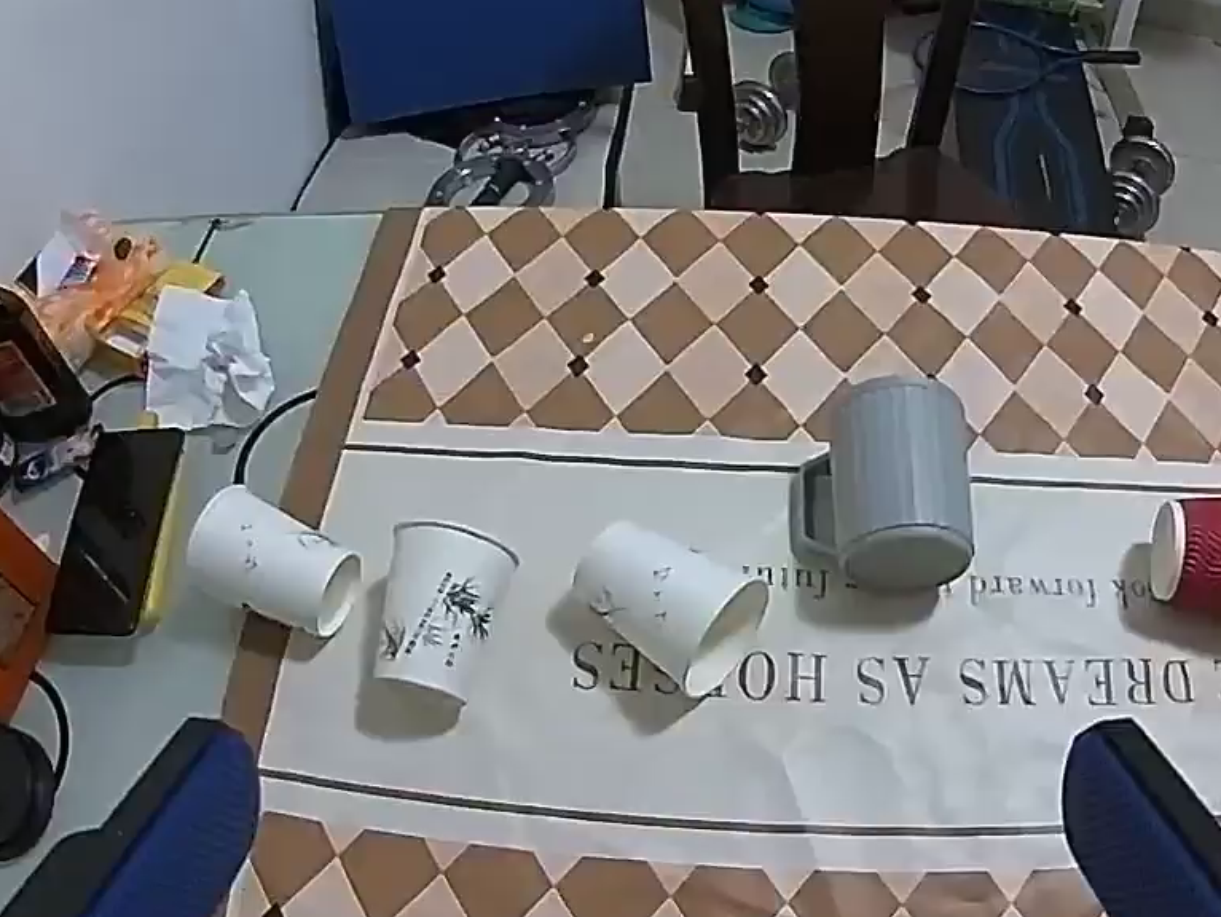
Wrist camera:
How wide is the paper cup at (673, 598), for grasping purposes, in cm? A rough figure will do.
About 6 cm across.
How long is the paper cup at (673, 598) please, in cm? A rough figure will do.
Probably 10 cm.
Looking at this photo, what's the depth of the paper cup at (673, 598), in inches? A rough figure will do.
It's about 19 in away.
